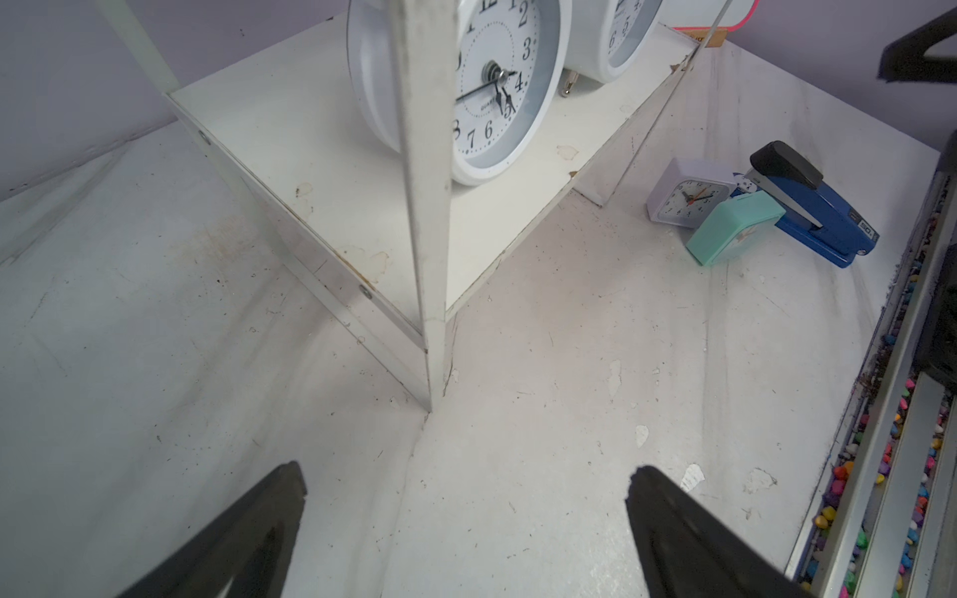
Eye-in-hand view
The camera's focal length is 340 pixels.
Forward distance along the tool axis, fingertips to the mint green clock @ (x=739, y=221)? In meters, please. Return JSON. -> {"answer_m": 0.247}
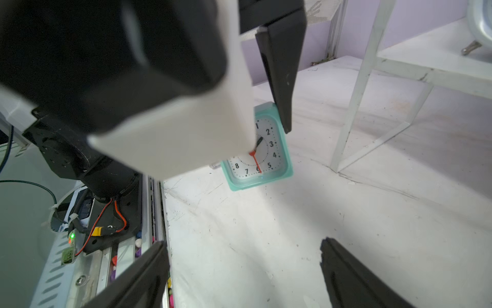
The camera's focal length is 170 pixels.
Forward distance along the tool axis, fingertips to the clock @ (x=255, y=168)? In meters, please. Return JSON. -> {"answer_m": 0.071}
